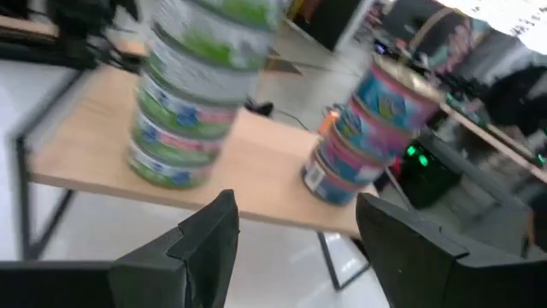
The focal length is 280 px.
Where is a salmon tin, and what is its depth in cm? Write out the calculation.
Location: (166, 175)
Edge pixels: (128, 158), (204, 181)
Size in pixels = √((204 - 128)² + (181 - 158)²) = 79 px
Real size ≈ 6.8 cm
Depth = focal length × real size / size in pixels = 280 × 6.8 / 79 = 24.1 cm
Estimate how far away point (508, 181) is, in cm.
243.2
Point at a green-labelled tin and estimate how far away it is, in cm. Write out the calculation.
Location: (183, 151)
Edge pixels: (132, 129), (216, 156)
Size in pixels = √((216 - 132)² + (156 - 129)²) = 88 px
Real size ≈ 7.1 cm
Depth = focal length × real size / size in pixels = 280 × 7.1 / 88 = 22.6 cm
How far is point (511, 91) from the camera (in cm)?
242.2
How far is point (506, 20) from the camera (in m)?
3.321
